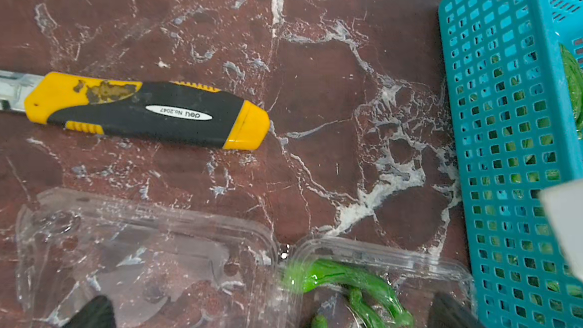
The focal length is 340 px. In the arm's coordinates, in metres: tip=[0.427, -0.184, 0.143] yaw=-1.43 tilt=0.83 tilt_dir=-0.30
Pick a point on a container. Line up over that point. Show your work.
Container: pixel (185, 269)
Going straight down, the gripper lands at: (184, 258)
Gap right in the picture ≈ 0.000 m
Gap up in the picture ≈ -0.005 m
Picture right, in the arm's axes = (cos(yaw), sin(yaw)) = (cos(-1.43), sin(-1.43)) = (0.140, -0.990)
Picture up, in the arm's axes = (-sin(yaw), cos(yaw)) = (0.990, 0.140)
Move = gap right · picture right + gap up · picture up = 0.000 · (0.140, -0.990) + (-0.005) · (0.990, 0.140) = (-0.005, -0.001) m
Goal = tip + move = (0.427, -0.184) + (-0.005, -0.001) = (0.422, -0.185) m
Length of the move = √((-0.005)² + (-0.001)²) = 0.005 m
Lined up already (within 0.02 m)? 0.005 < 0.02, so yes
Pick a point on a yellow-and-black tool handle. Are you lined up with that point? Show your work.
Yellow-and-black tool handle: pixel (185, 112)
Going straight down, the gripper lands at: (184, 258)
Gap right in the picture ≈ -0.009 m
Gap up in the picture ≈ 0.079 m
Picture right, in the arm's axes = (cos(yaw), sin(yaw)) = (cos(-1.43), sin(-1.43)) = (0.140, -0.990)
Picture up, in the arm's axes = (-sin(yaw), cos(yaw)) = (0.990, 0.140)
Move = gap right · picture right + gap up · picture up = -0.009 · (0.140, -0.990) + 0.079 · (0.990, 0.140) = (0.077, 0.020) m
Goal = tip + move = (0.427, -0.184) + (0.077, 0.020) = (0.504, -0.164) m
Length of the move = √(0.077² + 0.020²) = 0.080 m
Lined up (within 0.02 m)? 0.080 ≥ 0.02, so no
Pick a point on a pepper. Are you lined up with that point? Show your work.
Pepper: pixel (326, 271)
Going straight down, the gripper lands at: (184, 258)
Gap right in the picture ≈ 0.097 m
Gap up in the picture ≈ -0.013 m
Picture right, in the arm's axes = (cos(yaw), sin(yaw)) = (cos(-1.43), sin(-1.43)) = (0.140, -0.990)
Picture up, in the arm's axes = (-sin(yaw), cos(yaw)) = (0.990, 0.140)
Move = gap right · picture right + gap up · picture up = 0.097 · (0.140, -0.990) + (-0.013) · (0.990, 0.140) = (0.001, -0.098) m
Goal = tip + move = (0.427, -0.184) + (0.001, -0.098) = (0.428, -0.282) m
Length of the move = √(0.001² + (-0.098)²) = 0.098 m
Lined up (within 0.02 m)? 0.098 ≥ 0.02, so no
